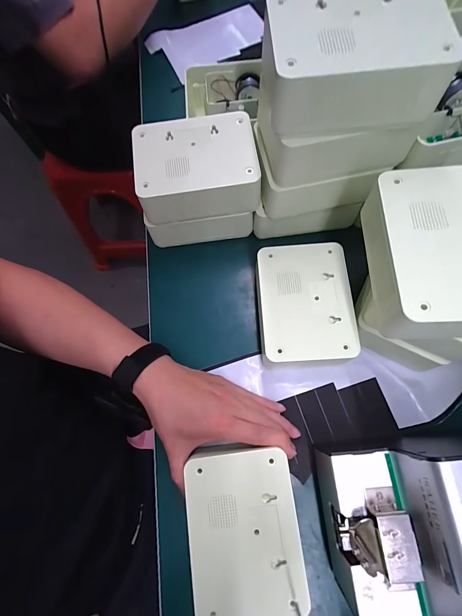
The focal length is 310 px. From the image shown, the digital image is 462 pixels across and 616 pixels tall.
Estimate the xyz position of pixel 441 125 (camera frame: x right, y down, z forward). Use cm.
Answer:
(22.9, -19.8, 33.8)

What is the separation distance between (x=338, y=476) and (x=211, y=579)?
0.15 m

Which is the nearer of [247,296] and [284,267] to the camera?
[284,267]

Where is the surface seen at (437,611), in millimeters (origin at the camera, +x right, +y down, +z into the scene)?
(161, 237, 242)

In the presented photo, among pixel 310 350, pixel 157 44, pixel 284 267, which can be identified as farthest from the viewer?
pixel 157 44

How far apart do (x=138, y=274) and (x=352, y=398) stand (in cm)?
100.6

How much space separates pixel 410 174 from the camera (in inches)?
10.55

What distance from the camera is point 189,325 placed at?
0.41 m

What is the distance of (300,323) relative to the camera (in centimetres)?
34.5

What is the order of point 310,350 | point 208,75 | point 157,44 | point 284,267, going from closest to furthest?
1. point 310,350
2. point 284,267
3. point 208,75
4. point 157,44

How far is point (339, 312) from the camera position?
0.35 meters

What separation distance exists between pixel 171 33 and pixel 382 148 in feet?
1.75

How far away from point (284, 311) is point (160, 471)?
218 millimetres

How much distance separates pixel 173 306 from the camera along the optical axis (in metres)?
0.41

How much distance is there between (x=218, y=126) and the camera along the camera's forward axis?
360mm

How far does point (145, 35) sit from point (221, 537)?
77.0cm

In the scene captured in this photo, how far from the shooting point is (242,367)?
0.39 meters

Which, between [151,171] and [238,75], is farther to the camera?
[238,75]

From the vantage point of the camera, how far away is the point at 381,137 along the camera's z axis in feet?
0.94

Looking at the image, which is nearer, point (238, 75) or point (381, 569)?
point (381, 569)

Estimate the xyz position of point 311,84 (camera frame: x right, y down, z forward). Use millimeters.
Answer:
(60, -167, 233)

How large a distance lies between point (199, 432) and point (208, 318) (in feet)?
0.49

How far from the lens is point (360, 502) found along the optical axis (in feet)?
0.89
